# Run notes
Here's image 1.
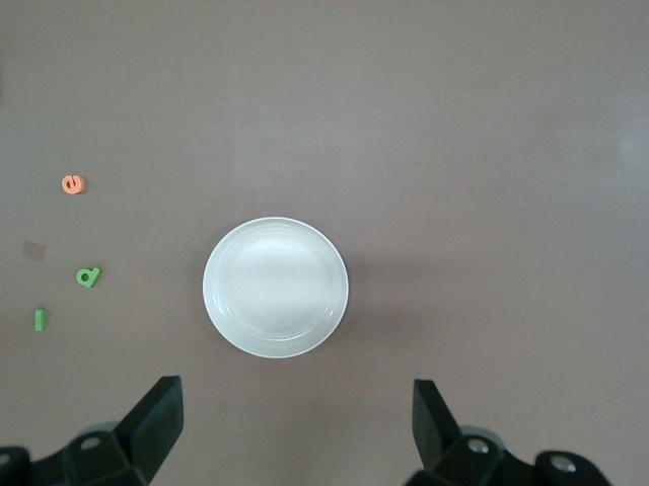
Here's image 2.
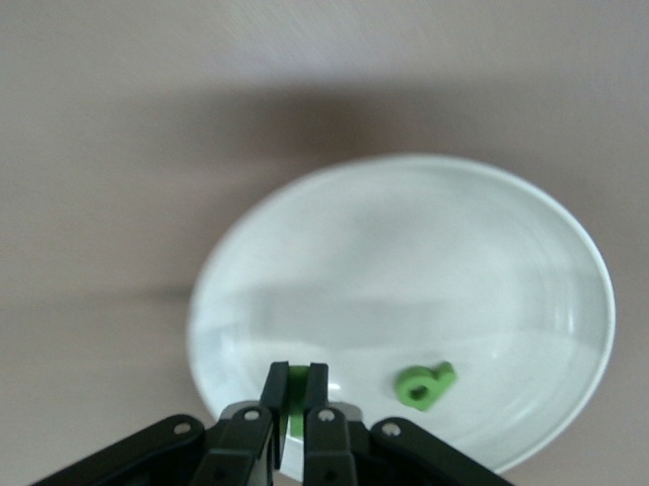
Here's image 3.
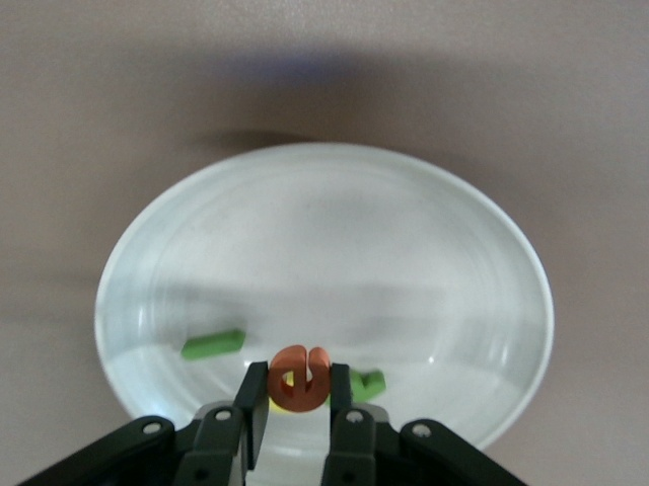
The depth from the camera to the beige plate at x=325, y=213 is 16.4 cm.
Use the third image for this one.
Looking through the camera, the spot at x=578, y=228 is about 16.9 cm away.
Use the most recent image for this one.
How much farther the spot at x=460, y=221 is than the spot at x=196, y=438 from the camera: 5.0 cm.
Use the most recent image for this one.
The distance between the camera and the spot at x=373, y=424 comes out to 11.5 cm.
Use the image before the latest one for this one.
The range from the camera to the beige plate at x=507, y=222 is 17.5 cm.
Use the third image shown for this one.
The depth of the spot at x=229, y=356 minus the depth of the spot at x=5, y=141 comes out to 4.8 cm.
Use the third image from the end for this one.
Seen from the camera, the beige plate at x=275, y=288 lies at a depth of 55.9 cm.
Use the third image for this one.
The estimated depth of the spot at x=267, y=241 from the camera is 17.1 cm.
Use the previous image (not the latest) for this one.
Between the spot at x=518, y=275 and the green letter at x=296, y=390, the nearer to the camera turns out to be the green letter at x=296, y=390.
